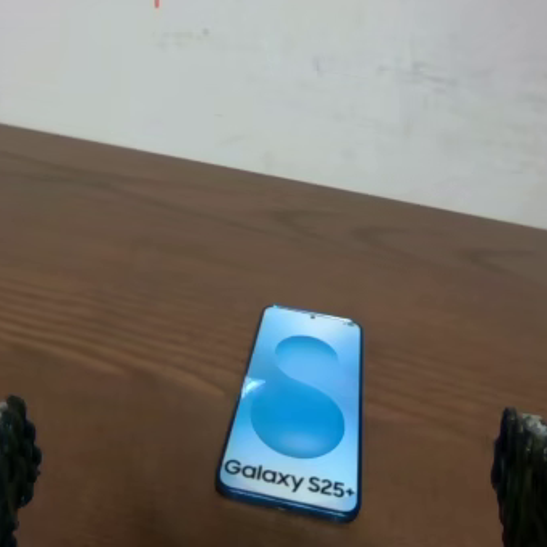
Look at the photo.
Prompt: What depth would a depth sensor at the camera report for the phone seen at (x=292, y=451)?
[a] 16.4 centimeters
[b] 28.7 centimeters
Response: b

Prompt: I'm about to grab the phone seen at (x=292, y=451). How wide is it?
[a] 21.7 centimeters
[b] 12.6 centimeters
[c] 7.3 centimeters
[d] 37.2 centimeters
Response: c

